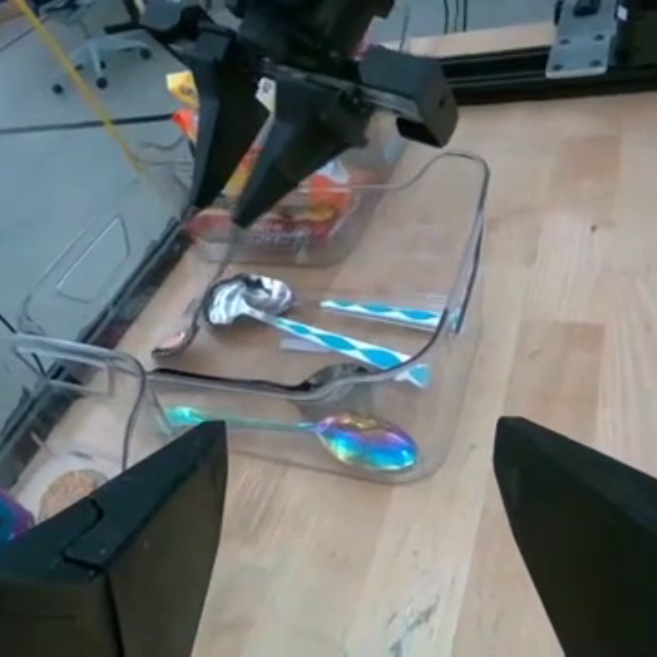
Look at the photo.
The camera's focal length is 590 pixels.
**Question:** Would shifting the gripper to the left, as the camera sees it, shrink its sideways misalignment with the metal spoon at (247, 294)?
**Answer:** yes

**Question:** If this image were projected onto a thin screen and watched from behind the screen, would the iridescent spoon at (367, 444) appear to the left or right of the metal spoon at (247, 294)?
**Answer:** left

